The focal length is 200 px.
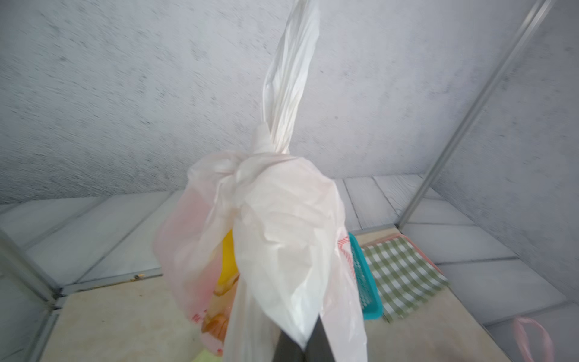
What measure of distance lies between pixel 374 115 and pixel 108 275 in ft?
2.55

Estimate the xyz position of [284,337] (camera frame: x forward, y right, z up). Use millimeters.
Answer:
(69, -4, -47)

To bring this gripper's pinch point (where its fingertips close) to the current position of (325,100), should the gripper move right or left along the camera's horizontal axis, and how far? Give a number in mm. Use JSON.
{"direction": "right", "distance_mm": 76}

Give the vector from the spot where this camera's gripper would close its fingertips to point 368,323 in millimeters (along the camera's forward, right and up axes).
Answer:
(480, 209, -303)

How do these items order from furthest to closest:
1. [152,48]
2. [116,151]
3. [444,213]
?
[444,213], [116,151], [152,48]

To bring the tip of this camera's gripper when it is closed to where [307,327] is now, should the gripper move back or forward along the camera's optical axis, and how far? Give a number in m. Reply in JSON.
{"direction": "back", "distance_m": 0.024}

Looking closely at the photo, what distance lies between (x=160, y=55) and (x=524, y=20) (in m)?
0.86

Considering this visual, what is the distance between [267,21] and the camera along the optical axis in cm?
37.5

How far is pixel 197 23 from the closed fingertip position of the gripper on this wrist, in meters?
0.43

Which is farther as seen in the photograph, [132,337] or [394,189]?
[394,189]

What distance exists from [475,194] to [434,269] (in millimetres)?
284

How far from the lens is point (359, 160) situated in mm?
664

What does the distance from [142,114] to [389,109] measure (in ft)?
1.98

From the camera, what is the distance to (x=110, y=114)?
1.264 ft

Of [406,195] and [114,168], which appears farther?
[406,195]

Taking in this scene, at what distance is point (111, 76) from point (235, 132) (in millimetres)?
227

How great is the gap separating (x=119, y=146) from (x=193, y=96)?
18.9 cm

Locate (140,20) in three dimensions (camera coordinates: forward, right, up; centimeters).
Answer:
(32.0, -24.5, 25.2)

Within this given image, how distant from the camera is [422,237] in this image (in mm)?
837

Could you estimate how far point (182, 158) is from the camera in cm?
47.8

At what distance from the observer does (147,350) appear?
0.44 meters

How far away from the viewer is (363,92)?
524 millimetres

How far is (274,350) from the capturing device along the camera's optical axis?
0.07 m

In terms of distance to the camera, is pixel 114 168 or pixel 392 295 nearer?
pixel 114 168

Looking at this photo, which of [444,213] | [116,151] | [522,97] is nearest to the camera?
[116,151]

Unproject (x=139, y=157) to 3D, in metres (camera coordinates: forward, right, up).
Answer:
(0.450, -0.346, 0.067)

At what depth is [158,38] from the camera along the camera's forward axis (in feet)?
1.10
